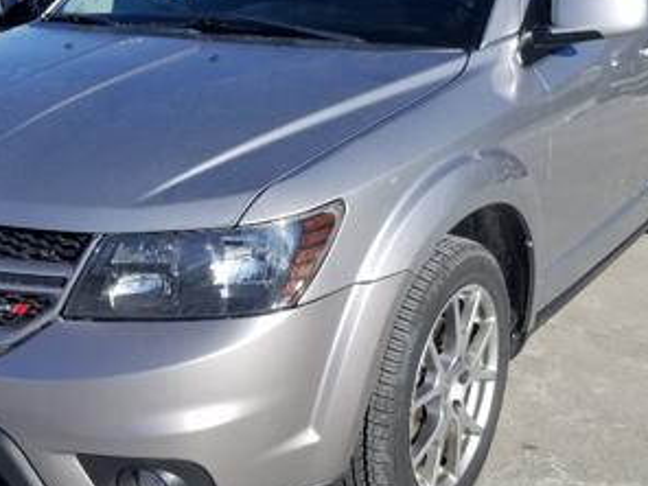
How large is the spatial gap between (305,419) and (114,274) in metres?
0.51

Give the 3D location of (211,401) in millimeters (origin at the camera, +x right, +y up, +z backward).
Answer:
(-230, -322, -2235)

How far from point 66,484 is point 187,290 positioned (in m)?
0.48

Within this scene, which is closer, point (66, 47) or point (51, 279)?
point (51, 279)

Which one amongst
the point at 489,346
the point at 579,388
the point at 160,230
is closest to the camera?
the point at 160,230

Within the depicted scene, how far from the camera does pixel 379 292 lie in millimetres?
2442

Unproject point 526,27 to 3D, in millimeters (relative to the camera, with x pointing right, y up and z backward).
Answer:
(587, 628, -3215)

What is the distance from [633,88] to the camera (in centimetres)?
385

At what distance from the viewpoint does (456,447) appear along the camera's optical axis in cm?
298

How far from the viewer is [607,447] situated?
3.40 meters

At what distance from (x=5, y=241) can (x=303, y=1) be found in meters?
1.44

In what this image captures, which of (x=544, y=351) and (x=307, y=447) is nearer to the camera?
(x=307, y=447)

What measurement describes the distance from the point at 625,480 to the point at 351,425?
1.14m

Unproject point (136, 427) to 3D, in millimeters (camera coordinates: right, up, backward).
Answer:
(-379, -374, -2224)

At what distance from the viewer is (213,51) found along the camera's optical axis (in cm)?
316

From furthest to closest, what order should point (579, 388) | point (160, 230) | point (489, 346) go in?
point (579, 388) → point (489, 346) → point (160, 230)

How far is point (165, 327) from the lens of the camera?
2.26 metres

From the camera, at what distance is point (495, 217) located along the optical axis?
3023 millimetres

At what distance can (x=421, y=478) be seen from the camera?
284 cm

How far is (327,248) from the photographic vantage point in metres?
2.36

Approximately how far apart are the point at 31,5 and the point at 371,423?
1181cm

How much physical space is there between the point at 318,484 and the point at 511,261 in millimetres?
1047
